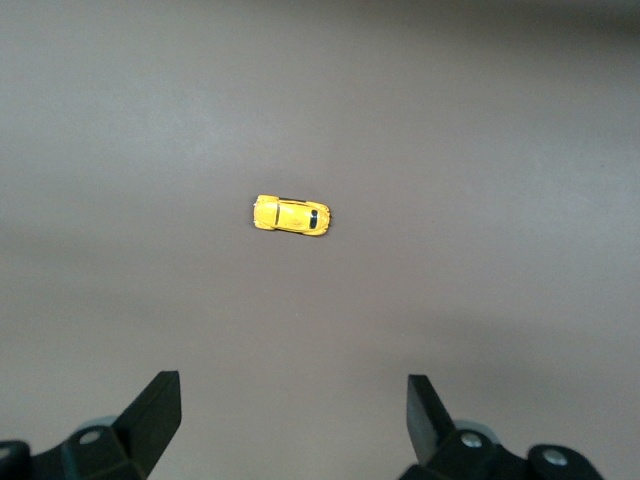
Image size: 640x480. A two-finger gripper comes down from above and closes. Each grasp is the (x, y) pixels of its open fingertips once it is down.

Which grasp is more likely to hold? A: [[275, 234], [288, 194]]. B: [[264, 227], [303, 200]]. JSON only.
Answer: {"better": "A", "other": "too_narrow"}

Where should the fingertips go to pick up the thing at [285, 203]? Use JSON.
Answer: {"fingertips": [[289, 237], [296, 193]]}

